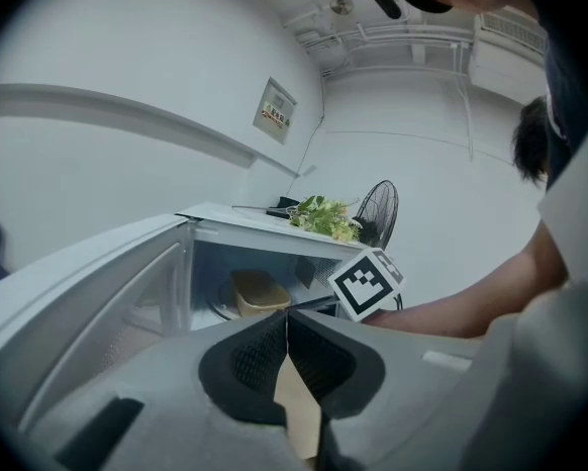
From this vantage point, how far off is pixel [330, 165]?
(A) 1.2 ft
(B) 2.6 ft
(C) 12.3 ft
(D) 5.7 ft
(D)

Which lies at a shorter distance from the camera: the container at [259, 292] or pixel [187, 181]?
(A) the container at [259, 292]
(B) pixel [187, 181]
(A)

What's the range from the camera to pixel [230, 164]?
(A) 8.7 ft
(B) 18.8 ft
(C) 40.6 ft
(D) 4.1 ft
(D)

